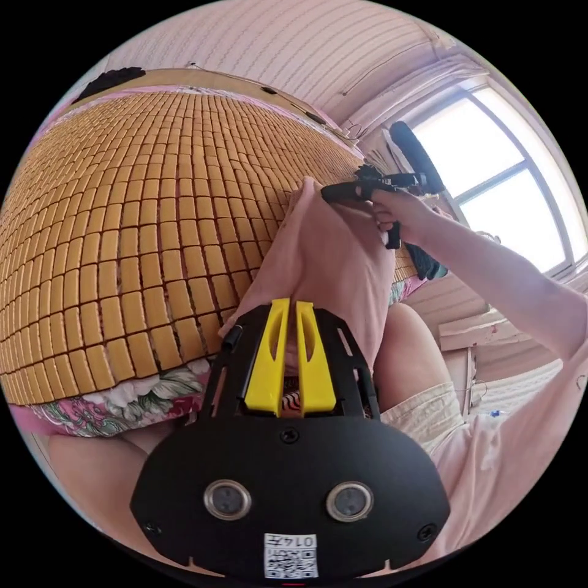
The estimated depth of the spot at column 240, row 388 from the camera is 2.5 in.
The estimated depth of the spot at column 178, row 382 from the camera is 5.3 in.
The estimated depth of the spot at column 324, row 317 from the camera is 4.2 in.
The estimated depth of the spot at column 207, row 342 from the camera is 6.1 in.
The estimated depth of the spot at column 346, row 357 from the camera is 3.2 in.
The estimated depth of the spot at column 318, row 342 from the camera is 3.5 in.
